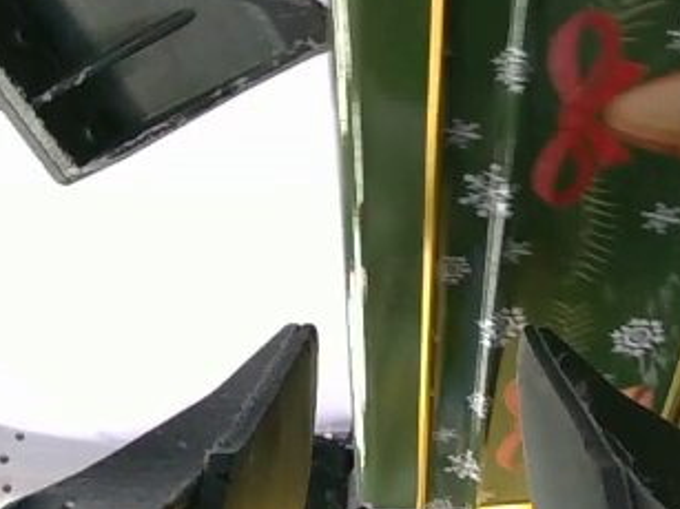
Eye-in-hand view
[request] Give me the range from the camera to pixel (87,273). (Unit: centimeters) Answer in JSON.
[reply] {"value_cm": 88.5}
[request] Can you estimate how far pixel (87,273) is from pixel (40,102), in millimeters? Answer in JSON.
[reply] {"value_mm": 676}
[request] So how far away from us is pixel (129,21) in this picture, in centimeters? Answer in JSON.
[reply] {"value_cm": 23.0}
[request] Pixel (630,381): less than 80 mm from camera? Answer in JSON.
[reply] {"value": false}
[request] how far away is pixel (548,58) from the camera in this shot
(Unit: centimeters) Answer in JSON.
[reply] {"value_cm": 12.5}
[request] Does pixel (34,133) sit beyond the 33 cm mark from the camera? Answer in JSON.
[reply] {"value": false}
